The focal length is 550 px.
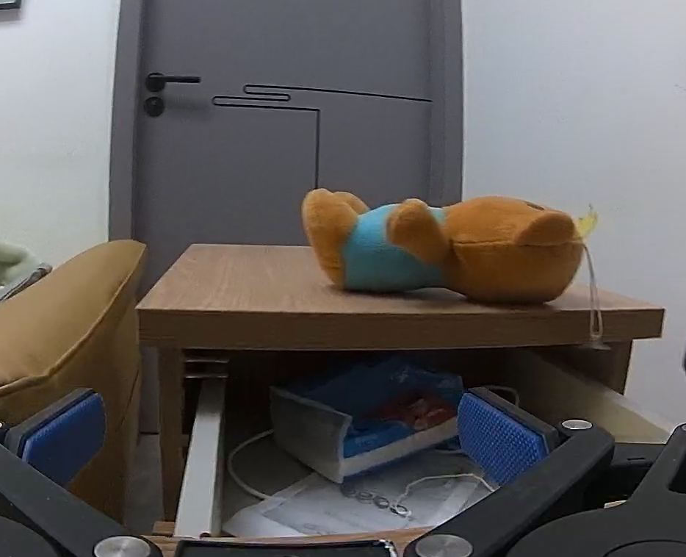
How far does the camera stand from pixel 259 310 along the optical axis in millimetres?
333

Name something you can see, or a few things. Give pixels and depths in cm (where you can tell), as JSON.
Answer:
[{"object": "pulled-out drawer", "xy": [207, 449], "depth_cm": 29.6}, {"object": "table", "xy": [251, 287]}, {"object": "plush bear", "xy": [442, 250], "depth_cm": 37.1}]

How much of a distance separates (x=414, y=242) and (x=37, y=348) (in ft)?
0.829

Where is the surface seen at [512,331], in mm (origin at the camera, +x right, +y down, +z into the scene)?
(118, 37, 368)

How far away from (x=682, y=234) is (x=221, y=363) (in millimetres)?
737

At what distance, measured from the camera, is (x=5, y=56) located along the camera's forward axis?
3.664ft

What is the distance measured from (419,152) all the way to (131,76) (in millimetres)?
811

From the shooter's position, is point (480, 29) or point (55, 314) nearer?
point (55, 314)

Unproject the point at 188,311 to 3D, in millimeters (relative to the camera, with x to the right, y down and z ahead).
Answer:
(-93, 20, 323)

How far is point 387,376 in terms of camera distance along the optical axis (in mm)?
446

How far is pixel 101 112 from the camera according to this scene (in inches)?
48.03

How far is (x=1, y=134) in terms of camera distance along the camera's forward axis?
115.1cm

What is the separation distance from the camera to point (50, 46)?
3.773 ft

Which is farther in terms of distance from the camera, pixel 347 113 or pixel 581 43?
pixel 347 113

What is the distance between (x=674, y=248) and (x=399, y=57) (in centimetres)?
98.0

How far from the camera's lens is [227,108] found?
1359mm

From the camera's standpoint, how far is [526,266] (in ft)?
1.164
